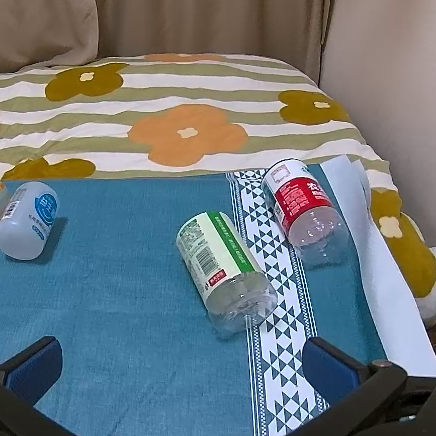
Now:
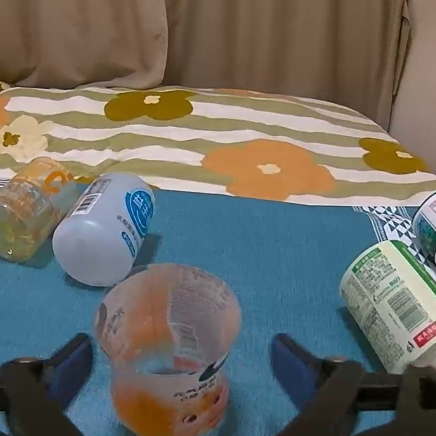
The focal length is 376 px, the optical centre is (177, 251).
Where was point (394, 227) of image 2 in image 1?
[250, 190]
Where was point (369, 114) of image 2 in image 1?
[297, 64]
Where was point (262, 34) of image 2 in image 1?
[189, 0]
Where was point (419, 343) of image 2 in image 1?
[211, 284]
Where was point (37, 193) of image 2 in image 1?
out of view
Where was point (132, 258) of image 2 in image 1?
[42, 240]
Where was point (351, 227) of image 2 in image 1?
[211, 194]
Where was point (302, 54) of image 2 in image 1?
[230, 13]
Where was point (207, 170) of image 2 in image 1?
[133, 140]
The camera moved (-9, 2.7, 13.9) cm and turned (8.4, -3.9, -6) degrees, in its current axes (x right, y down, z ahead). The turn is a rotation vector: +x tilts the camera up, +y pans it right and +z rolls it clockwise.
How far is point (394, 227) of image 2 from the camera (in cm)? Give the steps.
In image 1: (250, 190)
Lens distortion: too large to triangulate
Depth by eye ≈ 33.7 cm
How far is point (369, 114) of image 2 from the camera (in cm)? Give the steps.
In image 1: (297, 64)
Lens distortion: too large to triangulate
Depth by eye ≈ 125.1 cm
